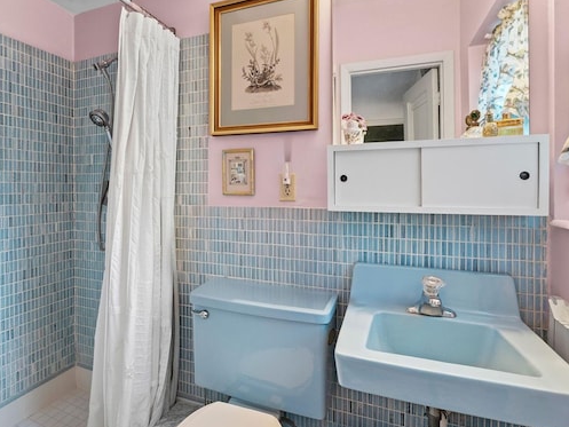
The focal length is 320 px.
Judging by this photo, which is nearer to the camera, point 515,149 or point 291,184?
point 515,149

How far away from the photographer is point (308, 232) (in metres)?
1.39

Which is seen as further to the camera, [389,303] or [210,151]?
[210,151]

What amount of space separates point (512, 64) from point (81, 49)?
83.9 inches

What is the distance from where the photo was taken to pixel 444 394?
842 mm

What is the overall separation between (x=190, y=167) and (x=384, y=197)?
917 millimetres

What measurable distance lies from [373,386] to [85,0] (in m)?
2.25

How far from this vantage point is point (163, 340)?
1423 mm

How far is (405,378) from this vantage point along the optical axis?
33.9 inches

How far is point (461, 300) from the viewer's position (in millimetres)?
1211

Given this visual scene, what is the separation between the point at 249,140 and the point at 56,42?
1.33 m

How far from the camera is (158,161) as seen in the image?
137 cm

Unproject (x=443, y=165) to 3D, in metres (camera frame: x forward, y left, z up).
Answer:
(1.10, -0.52, 0.16)

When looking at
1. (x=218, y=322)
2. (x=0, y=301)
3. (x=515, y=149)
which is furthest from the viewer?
(x=0, y=301)

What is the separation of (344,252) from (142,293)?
859mm

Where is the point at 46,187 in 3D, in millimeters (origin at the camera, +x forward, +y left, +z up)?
(1670, 1320, 146)

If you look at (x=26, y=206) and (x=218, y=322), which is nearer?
(x=218, y=322)

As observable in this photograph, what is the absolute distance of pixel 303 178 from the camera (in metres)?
1.39

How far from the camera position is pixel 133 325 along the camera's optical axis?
127 centimetres

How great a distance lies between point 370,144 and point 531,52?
1.99 feet

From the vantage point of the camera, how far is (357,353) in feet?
2.98

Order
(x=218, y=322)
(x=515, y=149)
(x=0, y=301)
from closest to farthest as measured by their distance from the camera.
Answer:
(x=515, y=149) < (x=218, y=322) < (x=0, y=301)

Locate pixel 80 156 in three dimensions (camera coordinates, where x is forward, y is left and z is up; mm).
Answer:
(1817, 1222, 344)
